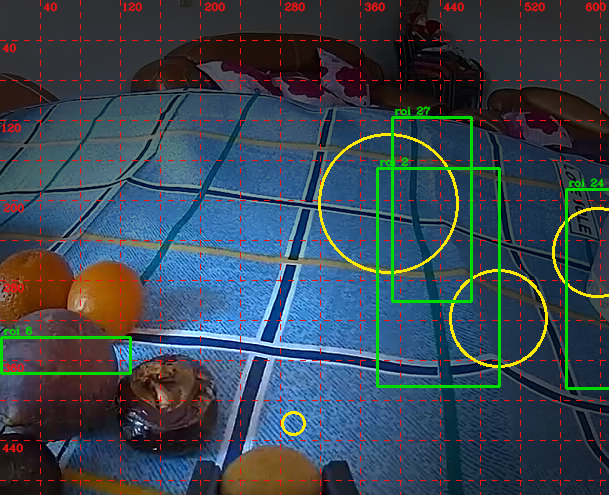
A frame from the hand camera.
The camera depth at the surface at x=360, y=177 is 364 mm.
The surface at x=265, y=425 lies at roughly 152 mm from the camera.
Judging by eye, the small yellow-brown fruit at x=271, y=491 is 94 mm from the camera.
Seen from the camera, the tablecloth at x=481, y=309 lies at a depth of 224 mm.
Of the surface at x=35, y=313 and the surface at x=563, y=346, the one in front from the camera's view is the surface at x=35, y=313.
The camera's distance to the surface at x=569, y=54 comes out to 3167 mm.
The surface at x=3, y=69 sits 1819 mm from the camera.
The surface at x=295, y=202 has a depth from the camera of 330 mm.
